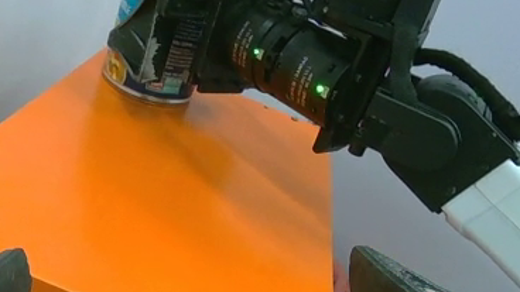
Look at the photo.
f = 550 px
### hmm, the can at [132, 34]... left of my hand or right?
It's left for the can at [132, 34].

